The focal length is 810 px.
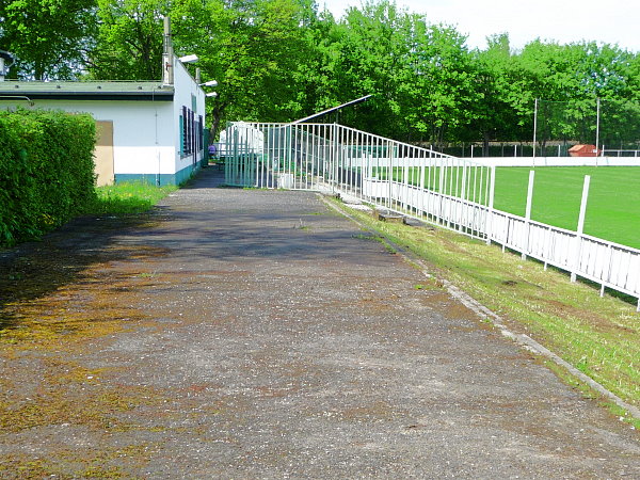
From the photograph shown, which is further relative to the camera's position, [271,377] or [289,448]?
[271,377]

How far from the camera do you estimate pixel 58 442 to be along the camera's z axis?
186 inches

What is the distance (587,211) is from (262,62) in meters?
33.9

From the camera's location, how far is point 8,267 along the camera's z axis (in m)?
10.4

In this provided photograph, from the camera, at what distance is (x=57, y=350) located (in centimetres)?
667

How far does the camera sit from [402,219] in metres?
19.3

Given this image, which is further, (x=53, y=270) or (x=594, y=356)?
(x=53, y=270)

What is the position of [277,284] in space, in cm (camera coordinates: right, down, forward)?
(-51, 53, 980)

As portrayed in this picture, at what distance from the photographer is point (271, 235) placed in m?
14.7

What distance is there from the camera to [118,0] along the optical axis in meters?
49.1

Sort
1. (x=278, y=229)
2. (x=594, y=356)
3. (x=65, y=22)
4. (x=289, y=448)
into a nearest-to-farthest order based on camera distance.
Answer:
1. (x=289, y=448)
2. (x=594, y=356)
3. (x=278, y=229)
4. (x=65, y=22)

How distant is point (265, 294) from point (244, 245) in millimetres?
4225

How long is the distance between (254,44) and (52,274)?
49.3 m

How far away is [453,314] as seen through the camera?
838 cm

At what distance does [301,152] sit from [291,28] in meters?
32.9

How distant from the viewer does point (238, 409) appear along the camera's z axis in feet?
17.5

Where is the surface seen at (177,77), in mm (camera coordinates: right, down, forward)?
(-4983, -5692, 28469)

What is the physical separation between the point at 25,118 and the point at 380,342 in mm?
8438

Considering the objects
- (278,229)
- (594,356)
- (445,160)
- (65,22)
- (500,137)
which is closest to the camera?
(594,356)

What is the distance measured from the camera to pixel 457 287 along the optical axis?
32.4 ft

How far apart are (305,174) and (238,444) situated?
23.1m

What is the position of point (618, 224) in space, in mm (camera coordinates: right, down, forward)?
(8582, -445, 23422)

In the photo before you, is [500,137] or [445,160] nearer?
[445,160]
